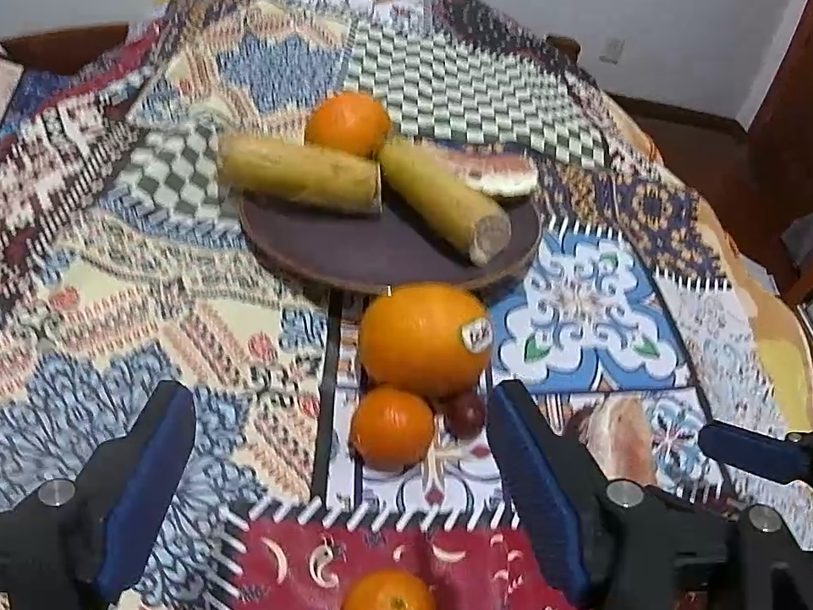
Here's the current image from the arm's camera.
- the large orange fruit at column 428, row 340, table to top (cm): 5.3
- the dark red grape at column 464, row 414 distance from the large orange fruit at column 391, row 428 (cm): 4.1
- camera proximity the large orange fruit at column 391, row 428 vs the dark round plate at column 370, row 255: large orange fruit
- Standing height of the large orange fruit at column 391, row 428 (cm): 2.4
